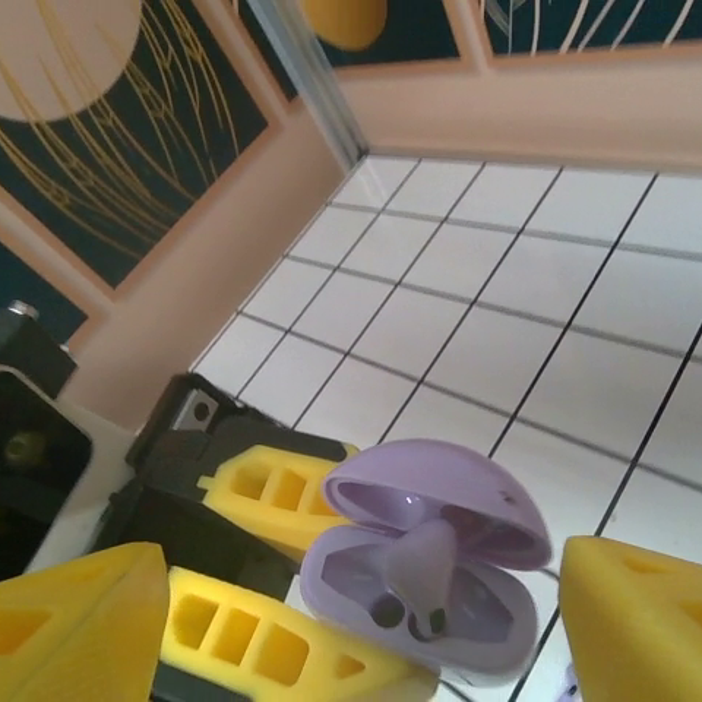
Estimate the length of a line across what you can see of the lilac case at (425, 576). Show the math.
Real size ≈ 4.2 cm
Endpoints: (404, 656), (461, 446)
Size in the image = √((461 - 404)² + (656 - 446)²) = 218 px
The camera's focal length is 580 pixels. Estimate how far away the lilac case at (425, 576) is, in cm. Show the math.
Depth = focal length · real size / size in the image = 580 · 4.2 / 218 = 11.2 cm
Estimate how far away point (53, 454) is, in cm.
13.1
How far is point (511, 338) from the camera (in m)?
0.53
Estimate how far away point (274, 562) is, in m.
0.17
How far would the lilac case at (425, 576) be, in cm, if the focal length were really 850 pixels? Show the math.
Depth = focal length · real size / size in the image = 850 · 4.2 / 218 = 16.4 cm
